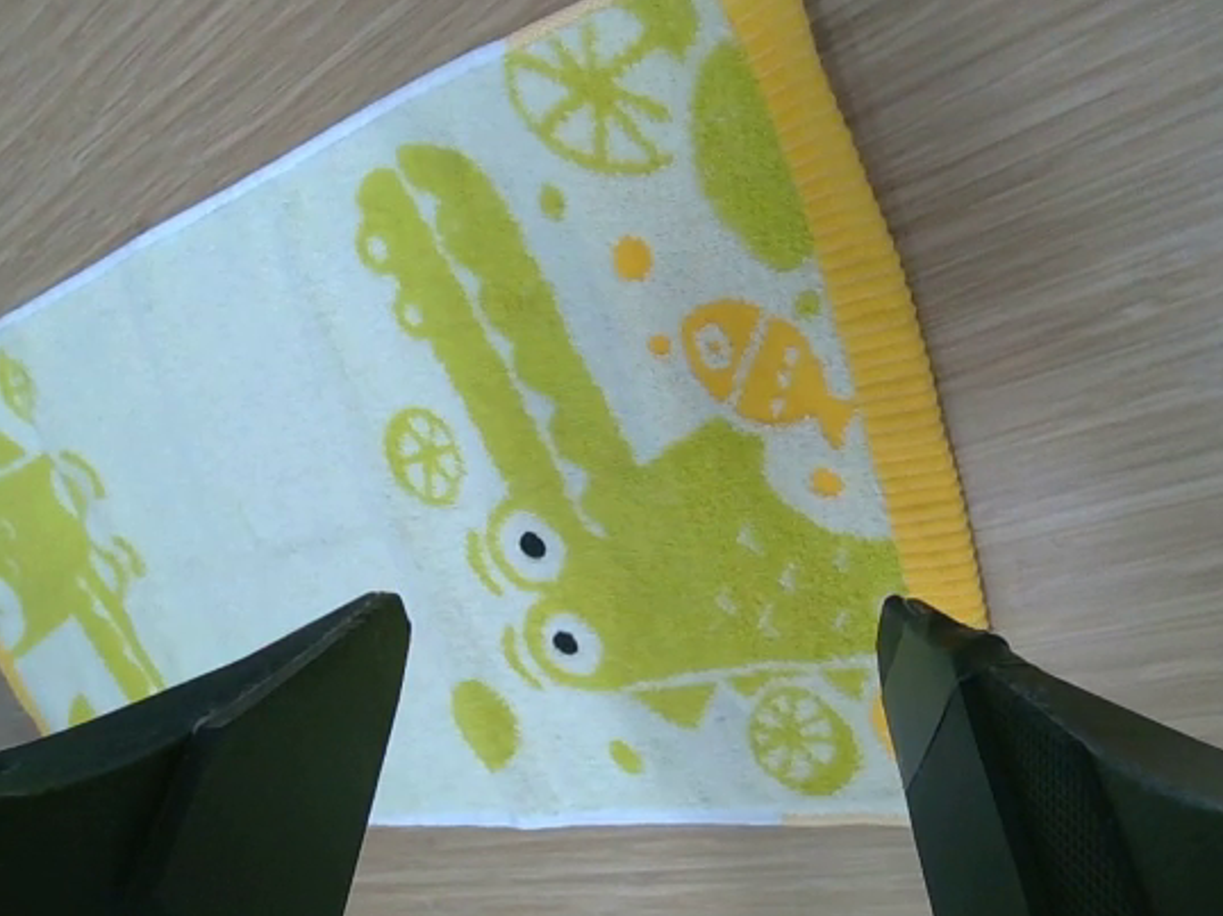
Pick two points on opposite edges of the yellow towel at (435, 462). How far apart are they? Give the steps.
Physical span ≈ 24.3 cm
Endpoints: (320, 140), (564, 821)
Span in pixels = √((564 − 320)² + (821 − 140)²) = 723 px
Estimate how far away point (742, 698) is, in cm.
27.5
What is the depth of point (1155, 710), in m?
0.224
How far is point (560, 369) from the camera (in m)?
0.256
